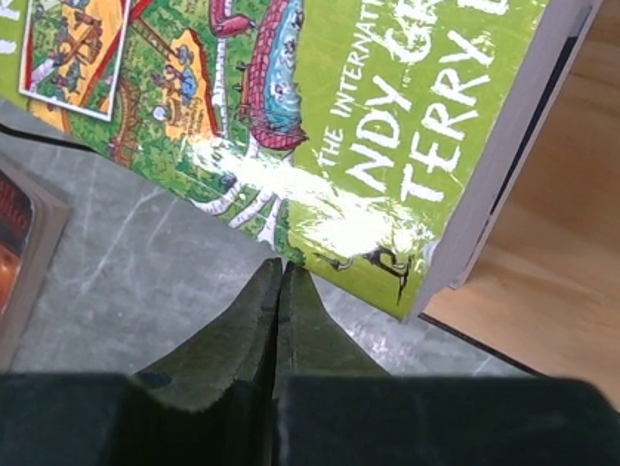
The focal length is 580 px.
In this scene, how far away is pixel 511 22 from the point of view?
105 millimetres

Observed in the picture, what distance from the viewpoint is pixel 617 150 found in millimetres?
204

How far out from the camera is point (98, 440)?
3.2 cm

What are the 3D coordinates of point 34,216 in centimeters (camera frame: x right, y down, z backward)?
(-24.1, -1.4, -50.4)

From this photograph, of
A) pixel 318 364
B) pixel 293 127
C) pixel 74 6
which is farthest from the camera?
pixel 74 6

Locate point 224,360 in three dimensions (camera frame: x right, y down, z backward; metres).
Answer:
(-0.012, 0.018, -0.085)

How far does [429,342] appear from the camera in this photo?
1.316ft

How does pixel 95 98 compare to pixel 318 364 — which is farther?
pixel 95 98

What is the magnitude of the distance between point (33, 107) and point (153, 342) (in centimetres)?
35.5

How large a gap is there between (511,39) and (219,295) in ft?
1.27

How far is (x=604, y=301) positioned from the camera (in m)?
0.21

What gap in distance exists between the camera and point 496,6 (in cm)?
10.6

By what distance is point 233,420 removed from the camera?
0.05 meters

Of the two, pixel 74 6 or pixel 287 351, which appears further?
pixel 74 6

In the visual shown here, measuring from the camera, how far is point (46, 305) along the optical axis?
1.780 feet

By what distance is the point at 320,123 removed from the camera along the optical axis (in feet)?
0.42

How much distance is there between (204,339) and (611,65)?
0.18 meters

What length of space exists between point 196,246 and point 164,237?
0.105 feet

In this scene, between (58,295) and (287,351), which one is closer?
(287,351)

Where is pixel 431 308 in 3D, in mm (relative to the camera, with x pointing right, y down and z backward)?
(48, 30, -233)

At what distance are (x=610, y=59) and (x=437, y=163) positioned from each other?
0.13 meters

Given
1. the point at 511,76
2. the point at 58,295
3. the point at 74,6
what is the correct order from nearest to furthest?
1. the point at 511,76
2. the point at 74,6
3. the point at 58,295

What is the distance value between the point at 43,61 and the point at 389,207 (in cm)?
11.0
